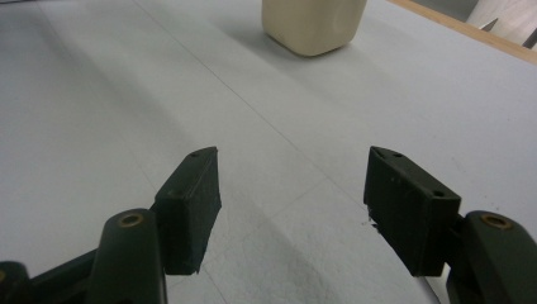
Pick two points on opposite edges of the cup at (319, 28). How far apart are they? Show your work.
Real size ≈ 9.2 cm
Edge pixels: (264, 28), (357, 28)
Size in pixels = 357 − 264 = 93 px
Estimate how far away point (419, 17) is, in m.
0.358
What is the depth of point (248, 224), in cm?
15.2
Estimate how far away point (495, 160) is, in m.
0.199
